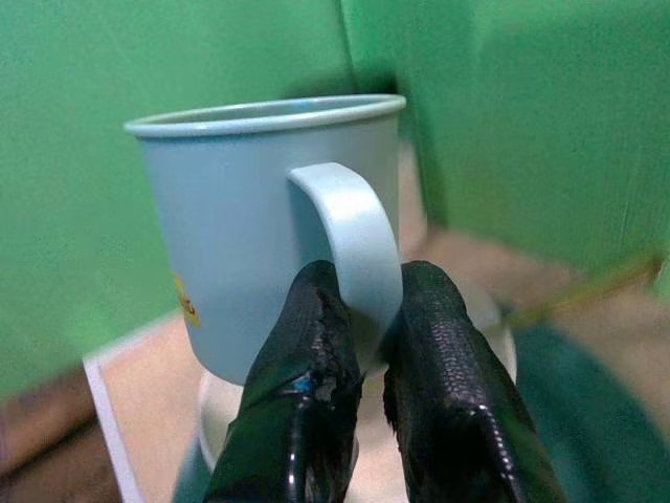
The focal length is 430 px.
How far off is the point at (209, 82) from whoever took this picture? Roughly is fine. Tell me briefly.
The point at (209, 82) has a depth from the camera of 36 cm.

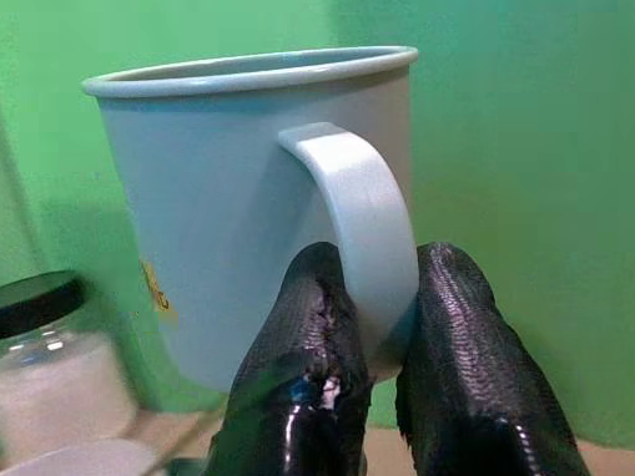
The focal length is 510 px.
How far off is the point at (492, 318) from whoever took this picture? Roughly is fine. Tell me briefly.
The point at (492, 318) has a depth from the camera of 7 cm.

